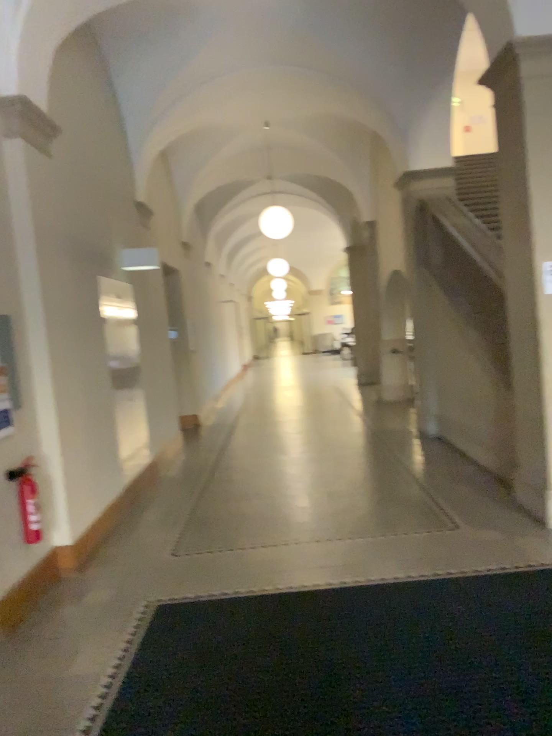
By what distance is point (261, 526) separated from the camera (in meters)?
4.73

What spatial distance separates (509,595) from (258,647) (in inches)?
53.9

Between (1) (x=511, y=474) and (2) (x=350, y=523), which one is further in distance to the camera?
(1) (x=511, y=474)

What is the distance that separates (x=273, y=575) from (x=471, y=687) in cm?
155

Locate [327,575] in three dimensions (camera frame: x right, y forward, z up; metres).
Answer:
(0.33, 3.75, -1.33)

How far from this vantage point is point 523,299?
4.36m

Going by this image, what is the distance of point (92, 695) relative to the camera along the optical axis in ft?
8.85

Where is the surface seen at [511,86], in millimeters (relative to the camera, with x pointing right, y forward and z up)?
(1630, 4172, 1882)

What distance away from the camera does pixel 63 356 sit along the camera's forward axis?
4418 millimetres

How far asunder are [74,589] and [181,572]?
2.26 feet

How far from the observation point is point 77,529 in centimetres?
446

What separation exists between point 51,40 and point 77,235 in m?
1.41

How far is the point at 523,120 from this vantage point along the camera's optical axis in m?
4.11

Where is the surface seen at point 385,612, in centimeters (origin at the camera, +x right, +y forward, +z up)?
(59, 321, -134)

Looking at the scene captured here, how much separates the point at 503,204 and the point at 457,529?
238cm

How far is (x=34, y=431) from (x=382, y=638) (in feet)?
8.25

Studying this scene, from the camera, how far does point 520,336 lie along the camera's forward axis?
447 centimetres

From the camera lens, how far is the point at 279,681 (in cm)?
269

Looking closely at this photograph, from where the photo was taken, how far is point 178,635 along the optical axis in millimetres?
3174

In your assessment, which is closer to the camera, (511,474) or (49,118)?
(49,118)
